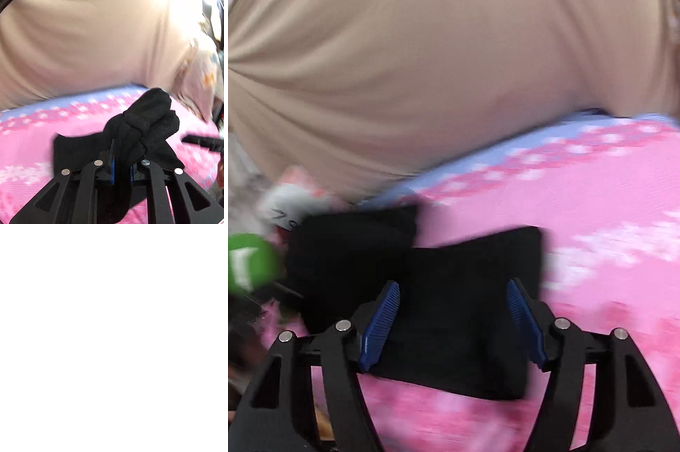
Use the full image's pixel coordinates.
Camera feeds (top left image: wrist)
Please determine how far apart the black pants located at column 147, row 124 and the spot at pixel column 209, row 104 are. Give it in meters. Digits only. 0.70
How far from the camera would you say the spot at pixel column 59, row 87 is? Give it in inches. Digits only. 19
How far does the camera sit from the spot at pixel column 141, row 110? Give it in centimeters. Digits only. 10
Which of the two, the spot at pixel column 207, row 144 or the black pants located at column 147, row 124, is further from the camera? spot at pixel column 207, row 144
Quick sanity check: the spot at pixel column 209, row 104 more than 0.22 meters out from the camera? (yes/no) Yes
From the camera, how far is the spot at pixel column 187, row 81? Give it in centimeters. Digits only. 57
